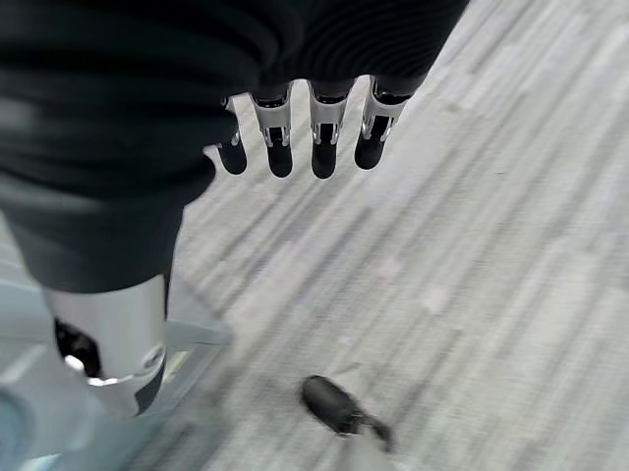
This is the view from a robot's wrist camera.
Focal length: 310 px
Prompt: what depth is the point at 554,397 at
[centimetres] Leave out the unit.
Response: 53.9

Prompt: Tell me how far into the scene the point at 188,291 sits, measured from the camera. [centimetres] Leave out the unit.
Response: 68.8

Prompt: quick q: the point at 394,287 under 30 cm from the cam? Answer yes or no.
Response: No.

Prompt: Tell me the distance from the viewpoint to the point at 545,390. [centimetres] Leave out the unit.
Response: 54.5

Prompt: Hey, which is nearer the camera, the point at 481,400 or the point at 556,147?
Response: point at 481,400

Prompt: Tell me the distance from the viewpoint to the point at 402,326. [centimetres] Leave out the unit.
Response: 60.7

